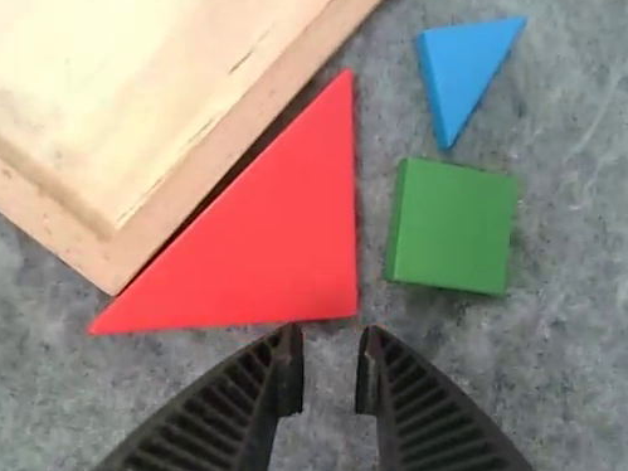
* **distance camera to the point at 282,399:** 117 millimetres
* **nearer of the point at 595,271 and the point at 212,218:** The point at 212,218
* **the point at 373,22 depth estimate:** 169 millimetres
